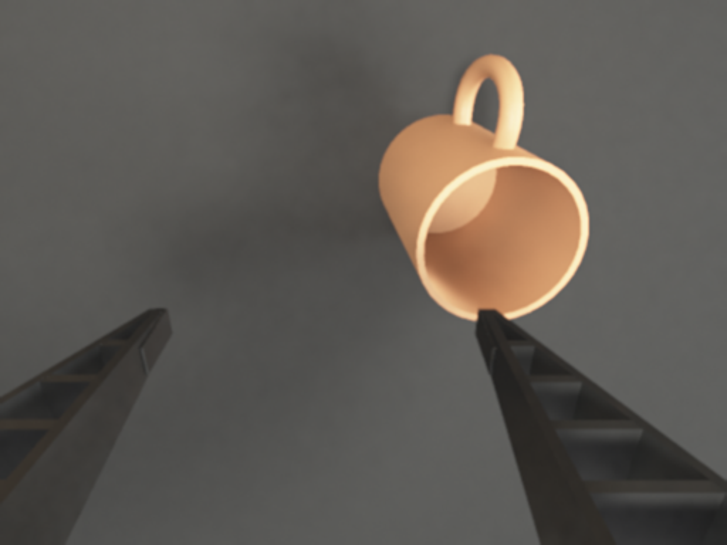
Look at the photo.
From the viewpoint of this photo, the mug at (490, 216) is 33 cm away.
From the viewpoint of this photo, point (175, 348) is 36 cm away.
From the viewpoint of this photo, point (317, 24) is 28 cm away.
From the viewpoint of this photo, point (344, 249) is 34 cm away.
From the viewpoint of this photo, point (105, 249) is 32 cm away.
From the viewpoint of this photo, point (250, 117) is 30 cm away.
